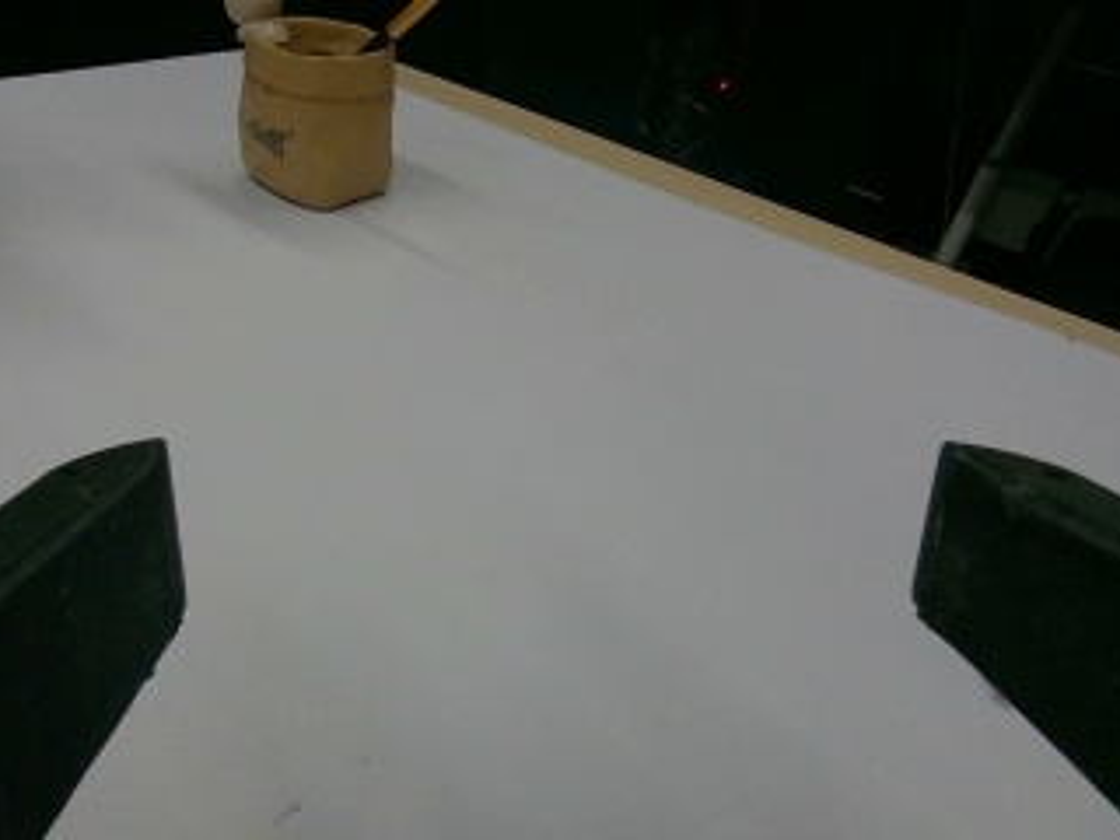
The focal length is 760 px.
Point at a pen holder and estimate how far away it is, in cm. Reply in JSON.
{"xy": [316, 89], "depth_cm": 35.8}
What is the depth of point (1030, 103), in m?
1.321
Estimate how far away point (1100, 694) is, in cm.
7.0
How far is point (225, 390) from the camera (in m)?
0.274
